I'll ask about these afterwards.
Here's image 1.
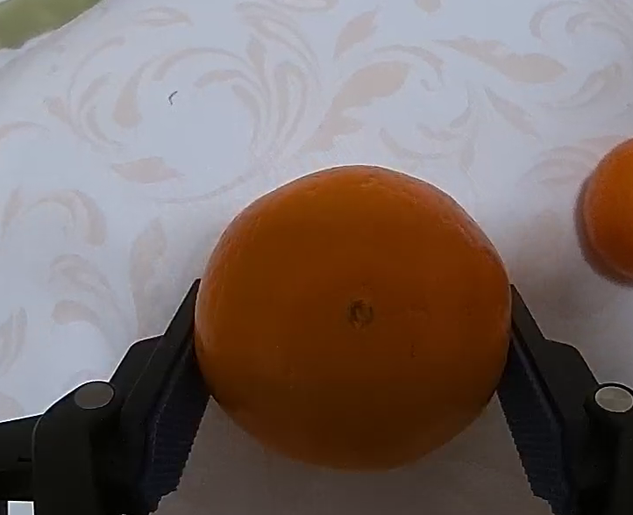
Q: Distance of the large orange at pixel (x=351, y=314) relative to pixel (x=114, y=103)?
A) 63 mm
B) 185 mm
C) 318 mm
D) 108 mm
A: D)
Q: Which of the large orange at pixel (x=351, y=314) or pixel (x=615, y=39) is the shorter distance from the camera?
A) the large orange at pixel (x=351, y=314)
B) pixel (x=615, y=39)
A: A)
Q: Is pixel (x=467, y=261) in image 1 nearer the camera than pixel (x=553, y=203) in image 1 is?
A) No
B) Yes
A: B)
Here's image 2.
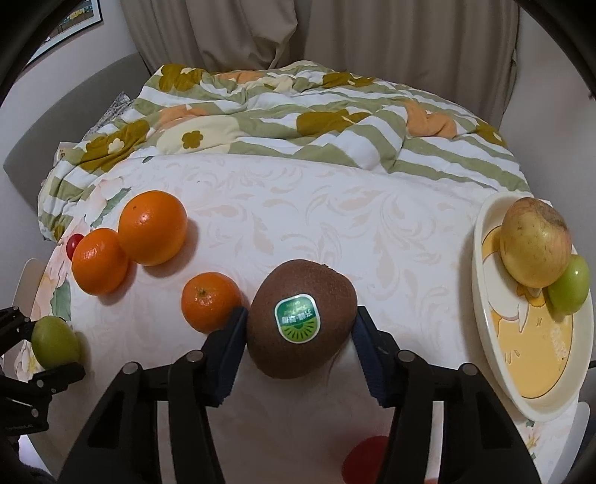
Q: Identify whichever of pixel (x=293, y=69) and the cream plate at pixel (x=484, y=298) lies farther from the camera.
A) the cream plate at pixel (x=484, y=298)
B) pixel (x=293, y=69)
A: B)
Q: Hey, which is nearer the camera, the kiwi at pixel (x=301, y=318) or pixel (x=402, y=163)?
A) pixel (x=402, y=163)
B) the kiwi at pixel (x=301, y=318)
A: B)
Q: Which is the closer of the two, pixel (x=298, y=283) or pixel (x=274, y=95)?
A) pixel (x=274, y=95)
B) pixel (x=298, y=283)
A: B)
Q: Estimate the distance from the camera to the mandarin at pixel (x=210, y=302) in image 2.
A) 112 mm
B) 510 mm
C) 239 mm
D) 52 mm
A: A)
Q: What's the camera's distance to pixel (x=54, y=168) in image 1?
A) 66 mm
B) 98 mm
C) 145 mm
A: C)
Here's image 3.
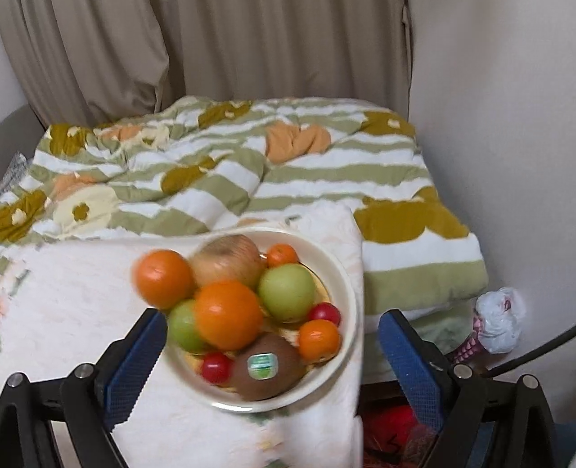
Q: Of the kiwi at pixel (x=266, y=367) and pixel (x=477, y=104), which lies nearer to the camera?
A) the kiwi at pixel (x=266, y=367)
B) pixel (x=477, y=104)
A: A)
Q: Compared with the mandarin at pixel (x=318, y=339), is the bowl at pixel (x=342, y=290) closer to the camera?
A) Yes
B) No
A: B)
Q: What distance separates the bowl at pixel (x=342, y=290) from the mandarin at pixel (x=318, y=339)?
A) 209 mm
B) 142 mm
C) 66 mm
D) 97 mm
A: C)
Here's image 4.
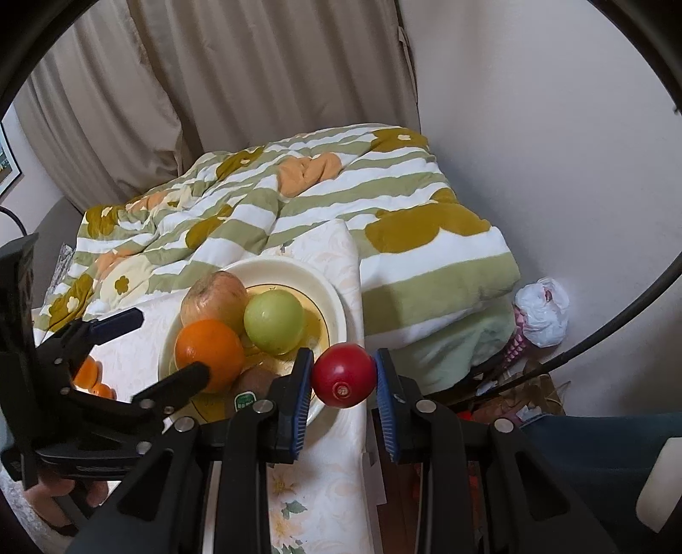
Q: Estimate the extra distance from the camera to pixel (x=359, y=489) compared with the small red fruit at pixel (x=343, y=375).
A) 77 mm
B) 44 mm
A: B)
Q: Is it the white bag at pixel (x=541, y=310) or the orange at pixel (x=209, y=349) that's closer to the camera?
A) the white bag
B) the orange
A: B)
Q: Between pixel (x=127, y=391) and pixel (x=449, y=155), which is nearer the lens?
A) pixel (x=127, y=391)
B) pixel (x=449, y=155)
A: A)
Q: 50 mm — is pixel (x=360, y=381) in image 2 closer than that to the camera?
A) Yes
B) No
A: B)
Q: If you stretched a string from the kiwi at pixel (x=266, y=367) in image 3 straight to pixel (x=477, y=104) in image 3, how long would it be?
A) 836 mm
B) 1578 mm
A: A)
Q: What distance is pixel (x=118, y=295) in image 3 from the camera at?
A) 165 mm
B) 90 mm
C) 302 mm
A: C)
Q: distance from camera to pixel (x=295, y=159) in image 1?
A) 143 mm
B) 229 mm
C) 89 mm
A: A)
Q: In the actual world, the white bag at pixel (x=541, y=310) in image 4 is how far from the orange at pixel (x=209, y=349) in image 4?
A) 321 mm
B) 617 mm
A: B)
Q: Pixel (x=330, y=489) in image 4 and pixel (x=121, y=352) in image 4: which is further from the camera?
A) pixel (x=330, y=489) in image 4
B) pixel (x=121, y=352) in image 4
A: B)
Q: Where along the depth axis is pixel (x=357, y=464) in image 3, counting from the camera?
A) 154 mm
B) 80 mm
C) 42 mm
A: A)
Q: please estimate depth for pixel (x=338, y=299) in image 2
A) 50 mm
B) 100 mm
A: B)
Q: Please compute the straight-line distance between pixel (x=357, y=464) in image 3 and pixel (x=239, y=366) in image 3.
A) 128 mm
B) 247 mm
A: A)
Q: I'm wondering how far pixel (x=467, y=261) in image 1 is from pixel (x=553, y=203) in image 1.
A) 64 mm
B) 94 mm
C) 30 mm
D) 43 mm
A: A)
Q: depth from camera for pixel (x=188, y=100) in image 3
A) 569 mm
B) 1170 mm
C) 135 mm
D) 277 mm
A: B)
